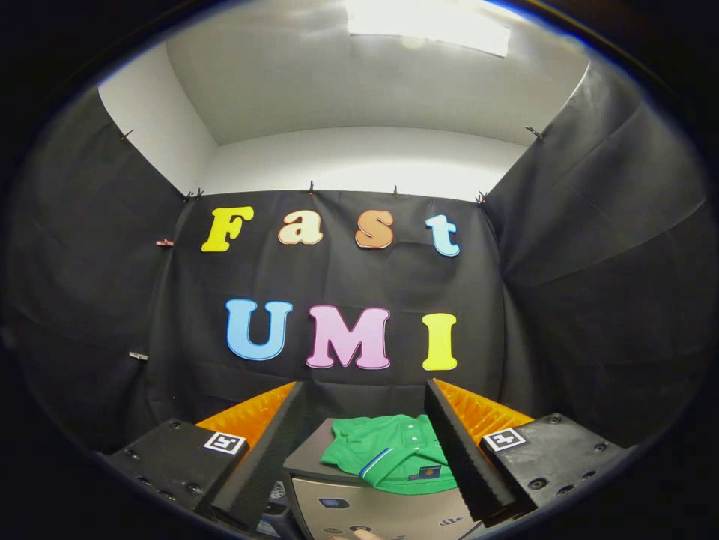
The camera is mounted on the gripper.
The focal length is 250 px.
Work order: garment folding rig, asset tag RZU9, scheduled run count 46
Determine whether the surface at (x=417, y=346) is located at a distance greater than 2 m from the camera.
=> no
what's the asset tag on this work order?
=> RZU9
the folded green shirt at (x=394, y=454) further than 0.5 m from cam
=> no
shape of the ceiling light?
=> A long rectangle
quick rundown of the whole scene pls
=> Two gripper fingers with orange parts and square markers reach in from the bottom, with a green garment between them on a grey, boxy surface. Behind it, colorful cutout letters spelling "Fast UMI" are stuck on a black curtain.
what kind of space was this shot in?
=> It's a small area enclosed by black fabric curtains, with pale walls and a lit ceiling above.
